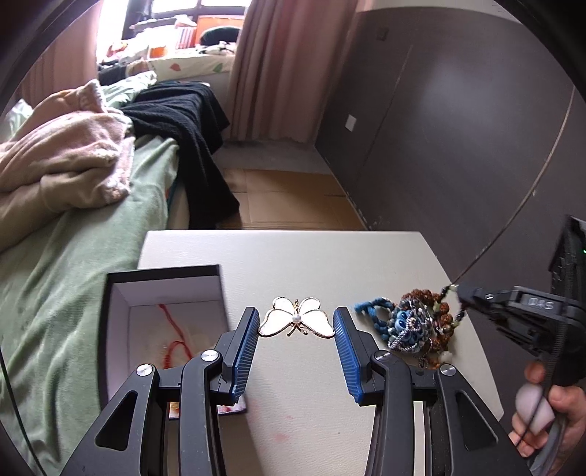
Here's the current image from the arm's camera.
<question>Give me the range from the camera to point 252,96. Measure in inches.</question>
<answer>45 in</answer>
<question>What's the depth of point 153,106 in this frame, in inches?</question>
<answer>17 in</answer>
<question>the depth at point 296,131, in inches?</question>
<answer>56 in</answer>
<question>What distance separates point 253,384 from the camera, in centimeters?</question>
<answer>17 cm</answer>
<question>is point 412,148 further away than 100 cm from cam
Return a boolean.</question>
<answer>False</answer>
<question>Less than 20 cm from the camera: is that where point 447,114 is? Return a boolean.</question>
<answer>False</answer>
